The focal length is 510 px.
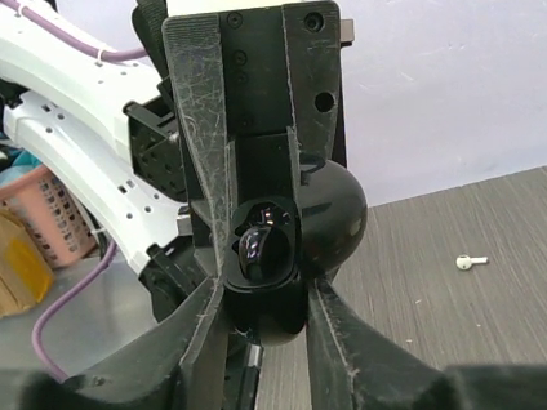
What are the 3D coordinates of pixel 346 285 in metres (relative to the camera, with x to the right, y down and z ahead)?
(0.084, 0.094, 0.584)

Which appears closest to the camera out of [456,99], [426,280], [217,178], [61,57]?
[217,178]

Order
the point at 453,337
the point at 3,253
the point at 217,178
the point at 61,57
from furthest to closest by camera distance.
the point at 3,253
the point at 453,337
the point at 61,57
the point at 217,178

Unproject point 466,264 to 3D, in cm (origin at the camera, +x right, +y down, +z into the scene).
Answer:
(20.7, 6.4, 53.9)

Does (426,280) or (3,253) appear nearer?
(426,280)

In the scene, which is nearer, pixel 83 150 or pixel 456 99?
pixel 83 150

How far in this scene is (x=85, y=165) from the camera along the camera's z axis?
0.470 meters

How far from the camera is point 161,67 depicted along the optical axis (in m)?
0.308

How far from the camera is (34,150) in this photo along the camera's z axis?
0.484 metres

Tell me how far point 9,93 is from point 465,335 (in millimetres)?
469

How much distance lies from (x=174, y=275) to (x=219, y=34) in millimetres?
295

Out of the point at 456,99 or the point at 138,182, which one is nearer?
the point at 138,182

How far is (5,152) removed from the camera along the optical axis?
84.6cm

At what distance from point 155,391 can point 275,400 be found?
0.434 meters

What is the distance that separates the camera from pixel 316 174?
0.436 feet

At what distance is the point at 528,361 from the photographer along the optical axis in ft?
1.362

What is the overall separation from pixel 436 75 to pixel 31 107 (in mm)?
496

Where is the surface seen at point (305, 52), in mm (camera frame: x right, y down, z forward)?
(12, -58, 193)

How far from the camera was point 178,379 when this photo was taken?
2.91 inches

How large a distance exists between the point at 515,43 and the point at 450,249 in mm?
290

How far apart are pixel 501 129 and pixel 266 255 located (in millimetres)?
673

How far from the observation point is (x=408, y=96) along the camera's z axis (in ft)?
2.288

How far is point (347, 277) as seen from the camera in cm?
59.5
